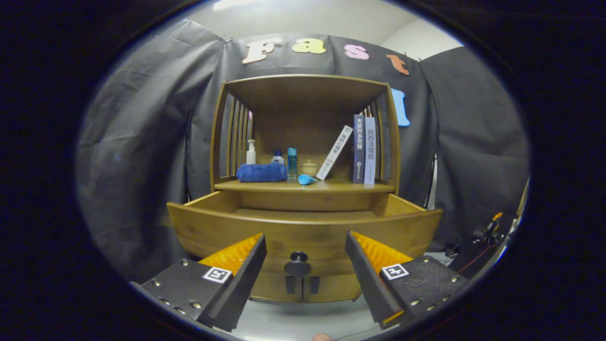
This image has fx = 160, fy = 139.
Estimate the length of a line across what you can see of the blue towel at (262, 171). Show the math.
Physical size: about 16.8 cm
Edge pixels: (236, 173), (286, 171)
Size in the image = sqrt((286 - 236)^2 + (173 - 171)^2) = 50 px
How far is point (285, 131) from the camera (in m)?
0.72
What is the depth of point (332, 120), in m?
0.72
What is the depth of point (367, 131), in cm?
46.3
